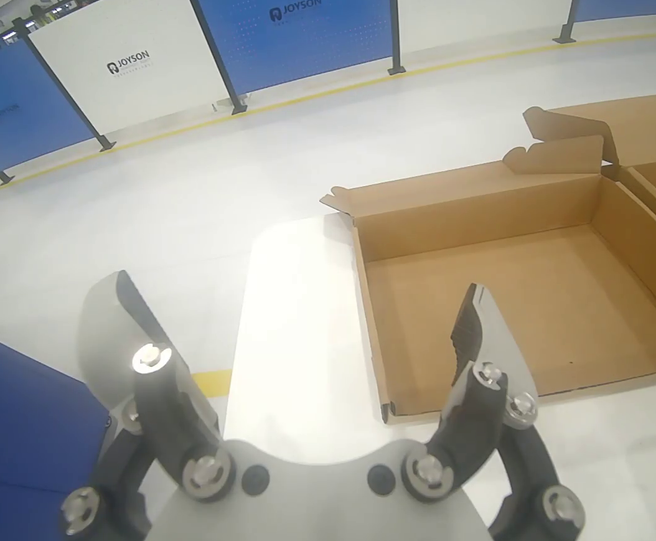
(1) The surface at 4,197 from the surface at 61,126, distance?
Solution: Somewhere around 1.06 m.
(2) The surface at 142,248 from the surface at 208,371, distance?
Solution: Looks like 1.07 m.
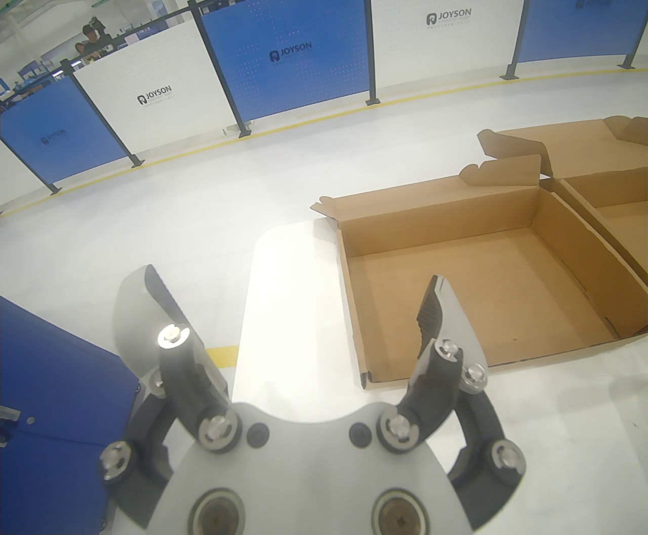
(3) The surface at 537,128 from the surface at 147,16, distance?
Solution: Somewhere around 3.65 m.
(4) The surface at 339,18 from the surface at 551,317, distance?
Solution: Looks like 3.02 m.
